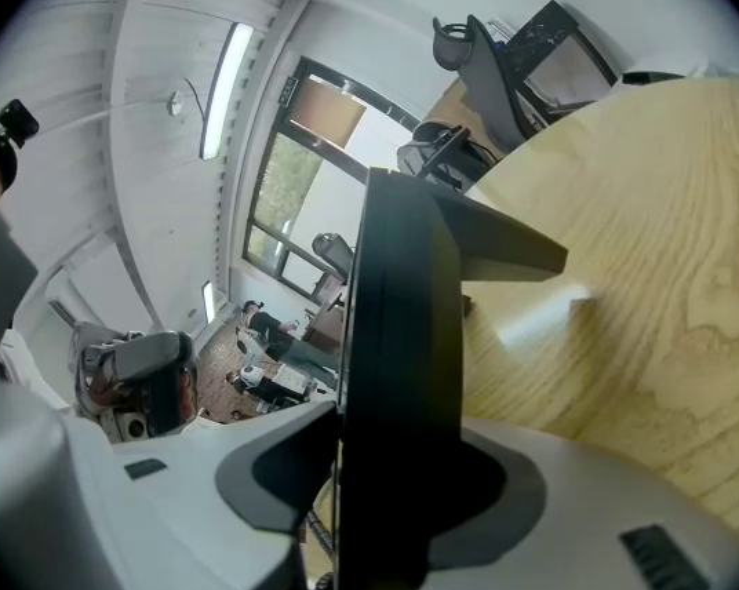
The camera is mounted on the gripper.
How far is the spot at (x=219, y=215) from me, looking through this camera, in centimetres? From where the picture was taken, the spot at (x=219, y=215) is about 263.2 centimetres away.
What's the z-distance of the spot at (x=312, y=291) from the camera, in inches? From the viewpoint of this photo, the spot at (x=312, y=291) is 150.8 inches away.
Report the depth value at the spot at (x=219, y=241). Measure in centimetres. Seen from the camera, the spot at (x=219, y=241) lies at a depth of 297.4 centimetres.
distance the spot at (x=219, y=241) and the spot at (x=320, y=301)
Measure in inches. As the crow flies, the spot at (x=219, y=241) to the spot at (x=320, y=301) is 80.5 inches.
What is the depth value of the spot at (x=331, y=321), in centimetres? From the lens, the spot at (x=331, y=321) is about 255.6 centimetres away.
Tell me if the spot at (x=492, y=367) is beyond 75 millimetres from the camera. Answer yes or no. yes
